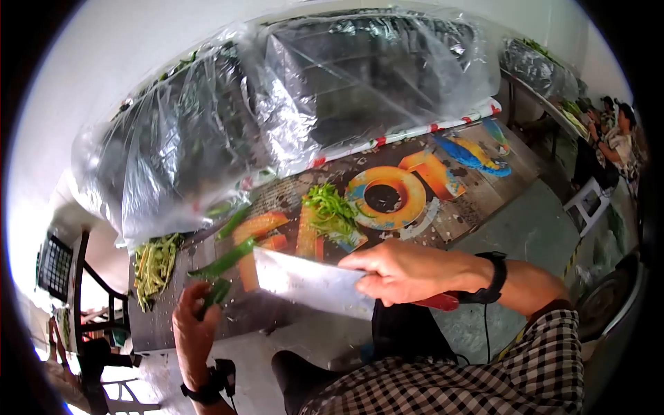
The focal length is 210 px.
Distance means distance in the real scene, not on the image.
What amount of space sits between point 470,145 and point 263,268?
1.736ft

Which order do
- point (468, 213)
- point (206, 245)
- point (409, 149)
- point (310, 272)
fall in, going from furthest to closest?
1. point (409, 149)
2. point (206, 245)
3. point (468, 213)
4. point (310, 272)

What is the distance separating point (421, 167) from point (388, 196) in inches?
4.23

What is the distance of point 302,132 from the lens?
0.34m

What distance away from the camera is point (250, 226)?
0.39 meters

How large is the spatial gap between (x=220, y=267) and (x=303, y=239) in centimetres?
16.3

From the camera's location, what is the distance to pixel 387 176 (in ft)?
1.32

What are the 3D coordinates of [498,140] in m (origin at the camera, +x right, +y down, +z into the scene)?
(0.465, -0.206, 0.429)

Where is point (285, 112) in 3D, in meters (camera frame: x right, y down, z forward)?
(-0.080, -0.175, 0.332)

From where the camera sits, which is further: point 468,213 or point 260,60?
point 468,213

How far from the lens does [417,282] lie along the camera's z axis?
18.3 cm

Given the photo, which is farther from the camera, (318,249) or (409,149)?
(409,149)

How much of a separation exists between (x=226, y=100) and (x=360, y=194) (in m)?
0.32

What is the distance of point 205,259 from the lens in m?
0.36

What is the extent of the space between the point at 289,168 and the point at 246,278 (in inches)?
8.72

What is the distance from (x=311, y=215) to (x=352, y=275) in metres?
0.16

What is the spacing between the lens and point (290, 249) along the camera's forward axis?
1.147 ft

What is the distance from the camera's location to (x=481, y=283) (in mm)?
169

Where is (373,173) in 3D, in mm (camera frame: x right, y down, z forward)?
(84, -79, 410)

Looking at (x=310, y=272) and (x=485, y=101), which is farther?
(x=485, y=101)

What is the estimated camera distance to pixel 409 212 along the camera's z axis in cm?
35.5

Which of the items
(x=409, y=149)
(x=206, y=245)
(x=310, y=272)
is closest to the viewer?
(x=310, y=272)

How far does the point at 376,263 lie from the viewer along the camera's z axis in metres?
0.21
